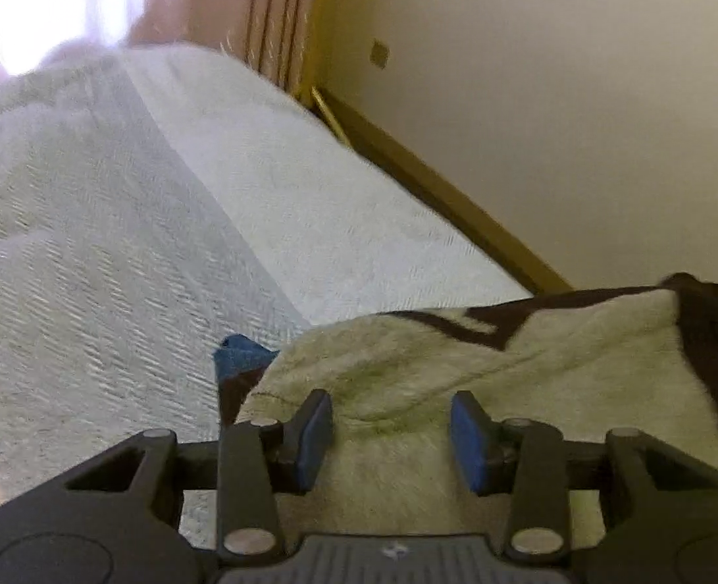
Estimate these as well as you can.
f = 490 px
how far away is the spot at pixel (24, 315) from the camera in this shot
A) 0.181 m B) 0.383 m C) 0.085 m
B
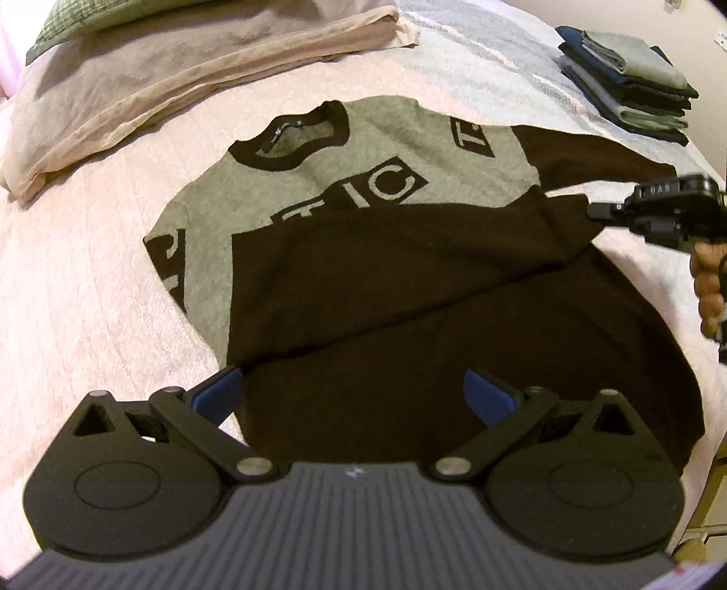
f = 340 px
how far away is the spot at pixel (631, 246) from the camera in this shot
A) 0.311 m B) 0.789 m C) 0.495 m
A
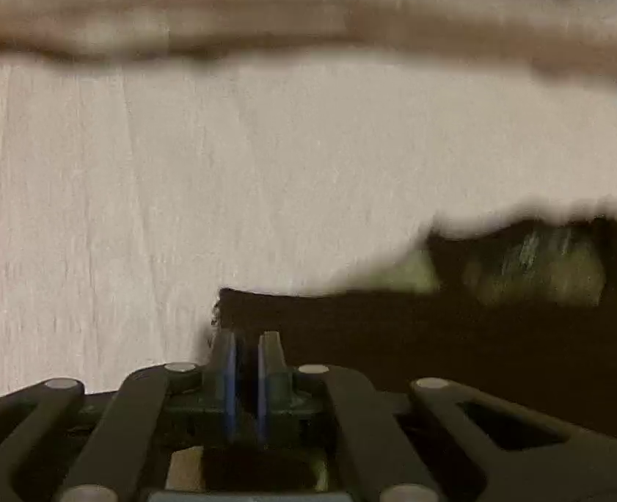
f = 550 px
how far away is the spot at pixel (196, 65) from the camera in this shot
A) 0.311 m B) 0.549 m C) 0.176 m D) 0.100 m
A
